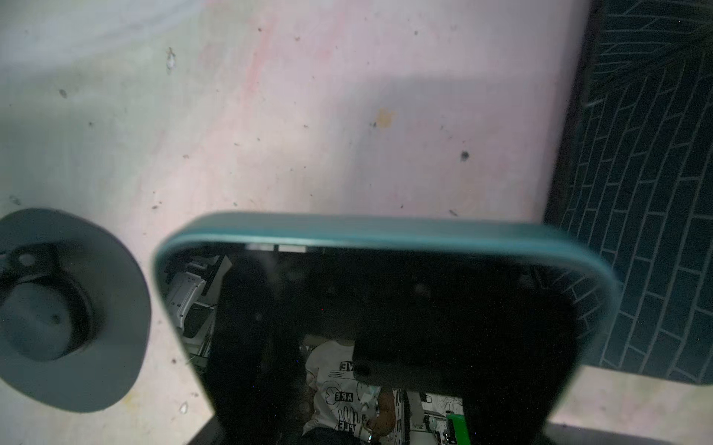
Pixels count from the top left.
**Give the depth of the point at <574, 142> relative to the camera. (in centimeters)**
About 8.6 cm.

**Estimate the distance from the camera to the point at <547, 154>. (in centimeters)**
About 9.2 cm.

**What's the spatial distance between the point at <211, 210> and the point at <196, 88>, in centimeters?**
About 4.5 cm.

